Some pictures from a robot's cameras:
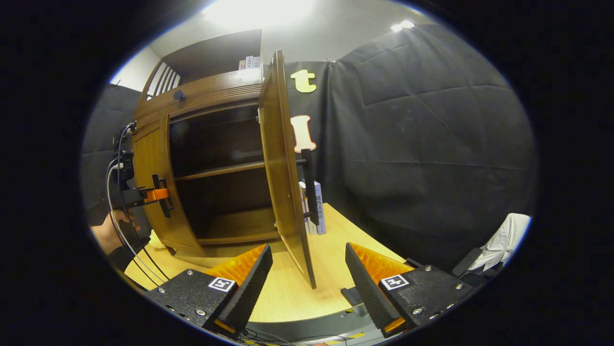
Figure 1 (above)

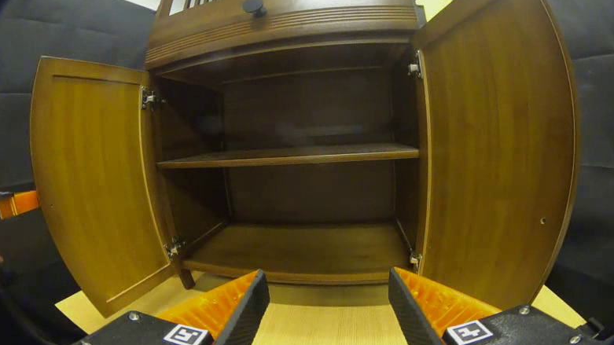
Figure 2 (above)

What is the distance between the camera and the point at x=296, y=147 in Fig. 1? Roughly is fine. 47 inches.
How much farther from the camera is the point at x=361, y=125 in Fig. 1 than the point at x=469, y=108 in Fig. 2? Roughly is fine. 23 inches.
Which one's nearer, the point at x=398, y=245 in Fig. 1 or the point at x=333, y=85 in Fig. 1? The point at x=398, y=245 in Fig. 1.
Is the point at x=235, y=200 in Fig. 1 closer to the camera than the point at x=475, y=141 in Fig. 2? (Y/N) N.
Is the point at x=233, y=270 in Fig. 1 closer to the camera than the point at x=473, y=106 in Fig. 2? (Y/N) Y.
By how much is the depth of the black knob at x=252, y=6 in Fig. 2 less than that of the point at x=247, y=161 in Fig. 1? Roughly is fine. 15 inches.
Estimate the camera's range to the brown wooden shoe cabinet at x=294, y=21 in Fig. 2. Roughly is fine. 14 inches.
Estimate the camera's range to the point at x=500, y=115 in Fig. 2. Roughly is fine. 7 inches.
